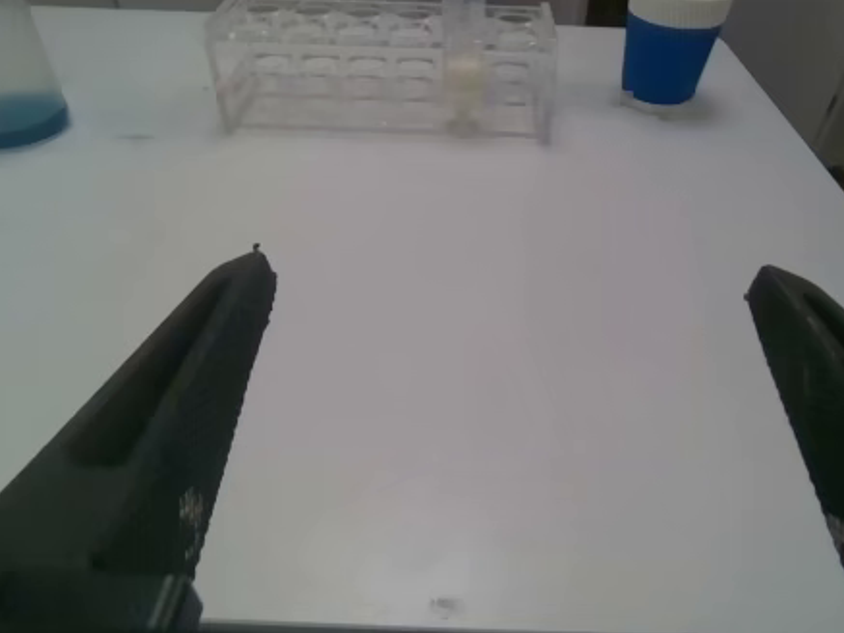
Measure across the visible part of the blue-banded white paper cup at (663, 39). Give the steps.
Real size ≈ 6.4 cm
Edges: (625, 36), (714, 43)
Size in the image = √((714 − 625)² + (43 − 36)²) = 89 px
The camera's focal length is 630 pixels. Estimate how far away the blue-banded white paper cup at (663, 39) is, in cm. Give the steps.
Depth = focal length × real size / size in the image = 630 × 6.4 / 89 = 45.3 cm
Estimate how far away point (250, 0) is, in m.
0.46
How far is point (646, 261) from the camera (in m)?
0.36
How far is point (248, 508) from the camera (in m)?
0.24
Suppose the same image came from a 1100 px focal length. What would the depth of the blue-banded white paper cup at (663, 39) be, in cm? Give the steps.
Depth = focal length × real size / size in the image = 1100 × 6.4 / 89 = 79.1 cm
